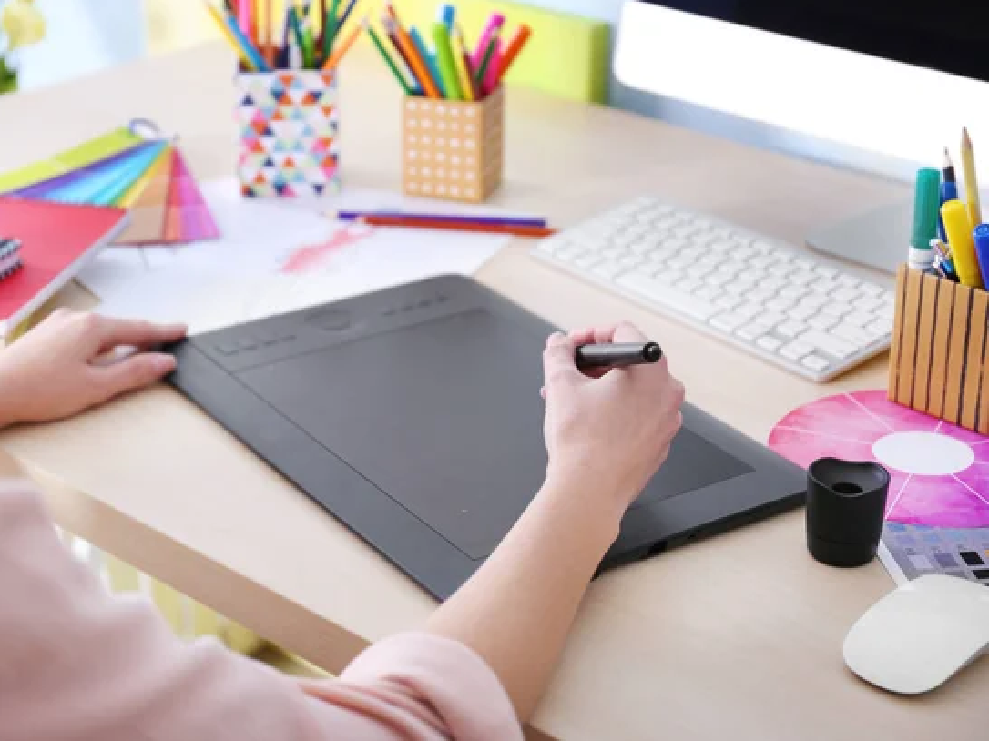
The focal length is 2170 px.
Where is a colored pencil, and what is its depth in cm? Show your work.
Pixel: (441, 217)
Edges: (328, 213), (547, 223)
Size in pixels = √((547 − 328)² + (223 − 213)²) = 219 px
True size ≈ 17.4 cm
Distance = focal length × true size / size in pixels = 2170 × 17.4 / 219 = 172.4 cm
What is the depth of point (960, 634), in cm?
120.5
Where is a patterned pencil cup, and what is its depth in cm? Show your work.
Pixel: (288, 133)
Edges: (286, 71), (290, 197)
Size in pixels = √((290 − 286)² + (197 − 71)²) = 126 px
True size ≈ 10.2 cm
Distance = focal length × true size / size in pixels = 2170 × 10.2 / 126 = 175.7 cm
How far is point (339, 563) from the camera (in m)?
1.286
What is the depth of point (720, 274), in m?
1.572
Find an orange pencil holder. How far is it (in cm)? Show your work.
Pixel: (452, 148)
Edges: (407, 193), (501, 99)
Size in pixels = √((501 − 407)² + (193 − 99)²) = 133 px
True size ≈ 10.8 cm
Distance = focal length × true size / size in pixels = 2170 × 10.8 / 133 = 176.2 cm
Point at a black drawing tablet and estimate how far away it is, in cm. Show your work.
Pixel: (443, 425)
Edges: (175, 354), (798, 501)
Size in pixels = √((798 − 175)² + (501 − 354)²) = 640 px
True size ≈ 41.2 cm
Distance = focal length × true size / size in pixels = 2170 × 41.2 / 640 = 139.7 cm
